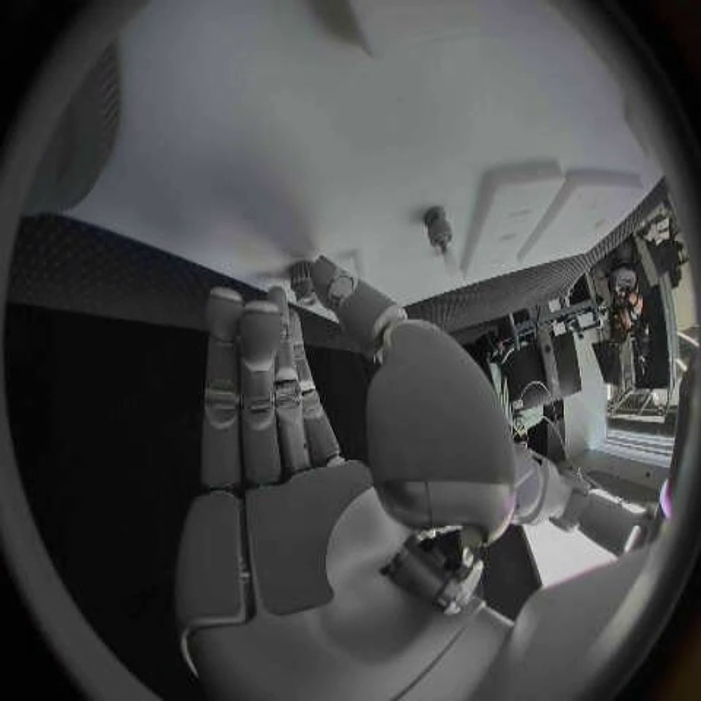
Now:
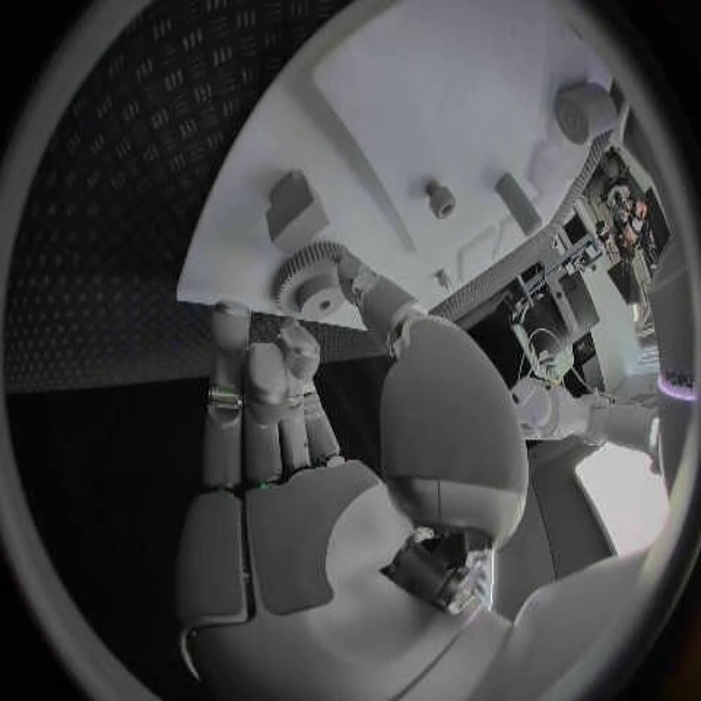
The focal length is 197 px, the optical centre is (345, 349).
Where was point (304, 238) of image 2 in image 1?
moved
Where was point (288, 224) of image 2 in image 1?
moved
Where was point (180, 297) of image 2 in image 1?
moved
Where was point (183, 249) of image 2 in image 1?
moved
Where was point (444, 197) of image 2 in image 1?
moved
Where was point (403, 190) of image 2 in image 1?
moved
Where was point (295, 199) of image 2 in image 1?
moved
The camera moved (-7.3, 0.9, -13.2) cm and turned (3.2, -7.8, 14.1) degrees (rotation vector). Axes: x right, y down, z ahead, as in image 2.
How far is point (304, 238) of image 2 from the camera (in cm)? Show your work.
Match in image 1: it moved, so can't triangulate
Estimated depth ≈ 7.2 cm
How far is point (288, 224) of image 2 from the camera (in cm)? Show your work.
Match in image 1: it moved, so can't triangulate
Estimated depth ≈ 6.3 cm
